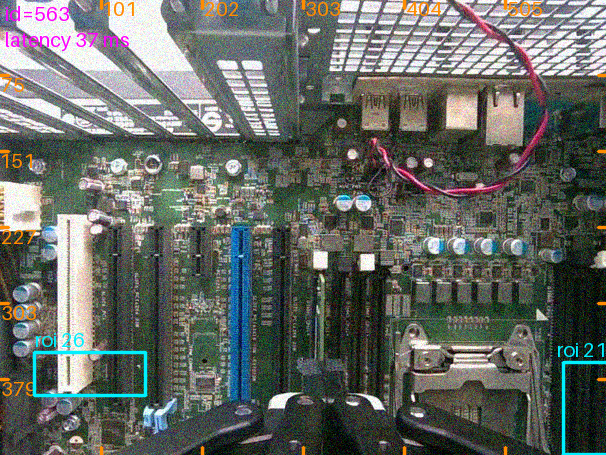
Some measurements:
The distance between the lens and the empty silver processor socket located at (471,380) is 0.189 m.
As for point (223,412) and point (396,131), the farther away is point (396,131).
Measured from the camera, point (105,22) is 0.082 m away.
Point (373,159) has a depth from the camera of 0.183 m.
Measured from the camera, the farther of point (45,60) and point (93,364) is point (93,364).
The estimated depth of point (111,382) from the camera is 0.185 m.
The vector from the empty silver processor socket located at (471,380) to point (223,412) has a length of 0.149 m.
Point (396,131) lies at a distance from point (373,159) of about 0.018 m.
